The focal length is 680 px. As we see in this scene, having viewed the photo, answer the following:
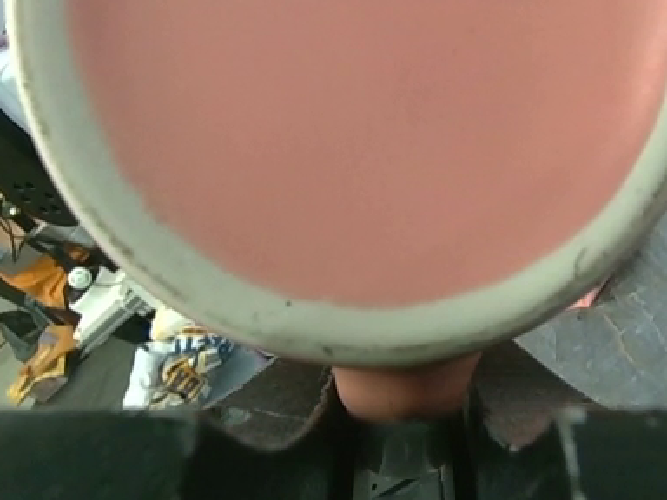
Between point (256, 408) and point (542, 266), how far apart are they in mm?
37

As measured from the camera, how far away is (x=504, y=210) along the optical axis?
2.45 inches

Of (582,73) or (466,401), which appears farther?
(466,401)

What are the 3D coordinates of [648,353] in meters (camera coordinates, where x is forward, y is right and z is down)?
(0.490, 0.235, 0.078)

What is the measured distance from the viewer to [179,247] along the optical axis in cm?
6.6

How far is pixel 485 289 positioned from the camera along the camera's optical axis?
0.06 metres

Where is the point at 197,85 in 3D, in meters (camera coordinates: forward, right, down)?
(0.064, -0.013, -0.015)

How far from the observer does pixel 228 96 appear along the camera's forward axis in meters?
0.06

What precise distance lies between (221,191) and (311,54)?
0.01 m

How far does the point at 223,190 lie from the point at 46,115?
0.057 feet

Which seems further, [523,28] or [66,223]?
[66,223]

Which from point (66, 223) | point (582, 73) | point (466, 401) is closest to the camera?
point (582, 73)

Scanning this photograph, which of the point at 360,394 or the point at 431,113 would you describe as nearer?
the point at 431,113

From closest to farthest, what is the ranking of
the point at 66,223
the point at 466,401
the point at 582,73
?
the point at 582,73
the point at 466,401
the point at 66,223

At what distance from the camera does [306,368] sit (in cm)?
9.4

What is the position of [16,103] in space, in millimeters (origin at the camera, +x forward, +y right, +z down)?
(437, -194, -91)

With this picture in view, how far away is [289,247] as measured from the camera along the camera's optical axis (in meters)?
0.07

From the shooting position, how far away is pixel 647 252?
1.786 feet

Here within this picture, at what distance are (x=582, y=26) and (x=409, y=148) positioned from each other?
0.066 feet

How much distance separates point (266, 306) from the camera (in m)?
0.07

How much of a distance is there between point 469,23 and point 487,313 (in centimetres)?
2.7

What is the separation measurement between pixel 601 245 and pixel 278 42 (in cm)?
3.6

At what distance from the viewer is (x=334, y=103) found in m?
0.06
